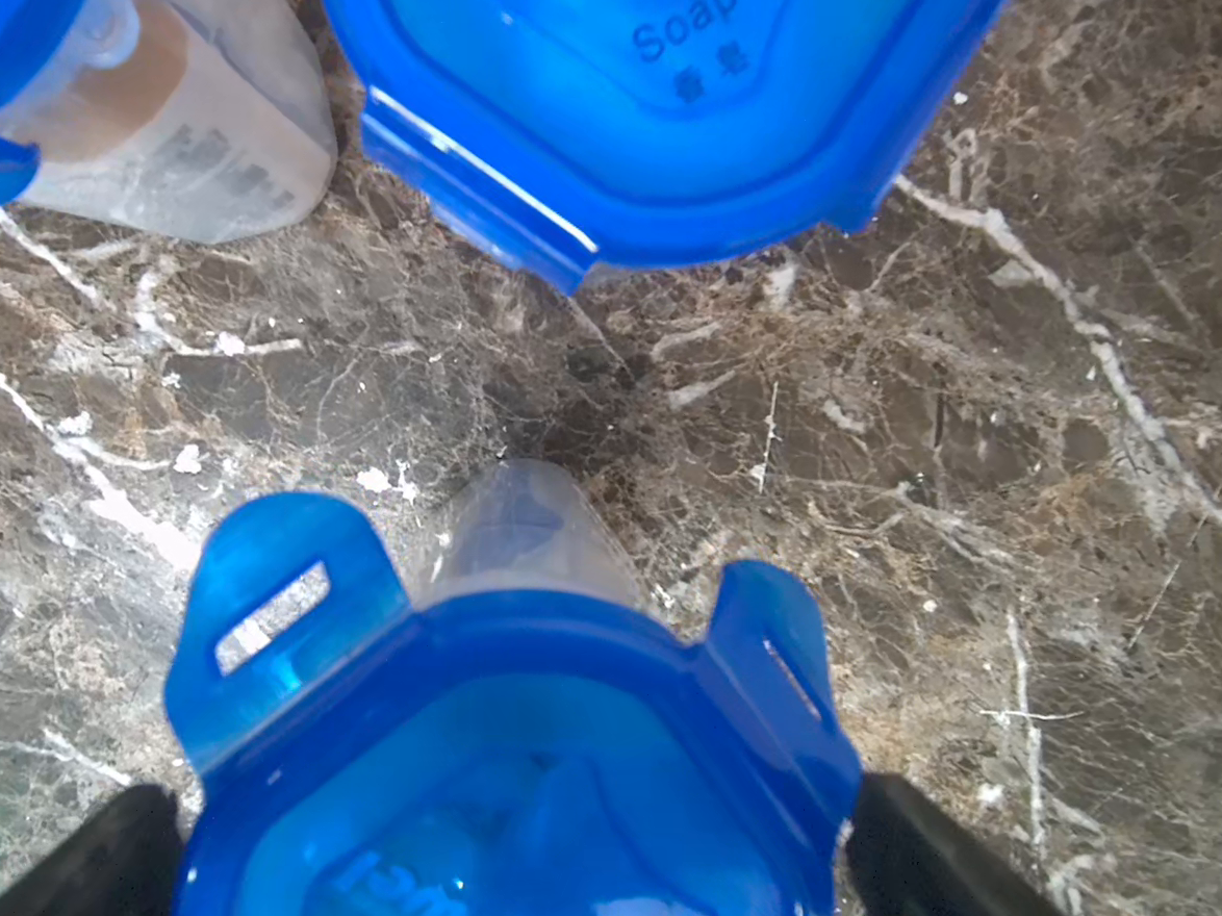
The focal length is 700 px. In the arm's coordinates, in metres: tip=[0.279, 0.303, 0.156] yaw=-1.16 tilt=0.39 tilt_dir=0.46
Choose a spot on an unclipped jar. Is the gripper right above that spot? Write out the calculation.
Unclipped jar: pixel (513, 905)
Where the gripper would land: (518, 819)
Offset right in the image ~ -0.001 m
Offset up in the image ~ -0.004 m
Image right, in the arm's axes = (cos(yaw), sin(yaw)) = (cos(-1.16), sin(-1.16)) = (0.399, -0.917)
Image up, in the arm's axes = (-sin(yaw), cos(yaw)) = (0.917, 0.399)
Move = offset right * image right + offset up * image up = -0.001 * (0.399, -0.917) + (-0.004) * (0.917, 0.399) = (-0.004, -0.001) m
Target = tip + move = (0.279, 0.303) + (-0.004, -0.001) = (0.275, 0.302) m
Distance to move = sqrt((-0.004)**2 + (-0.001)**2) = 0.004 m
Lined up (within 0.02 m)? 0.004 < 0.02, so yes
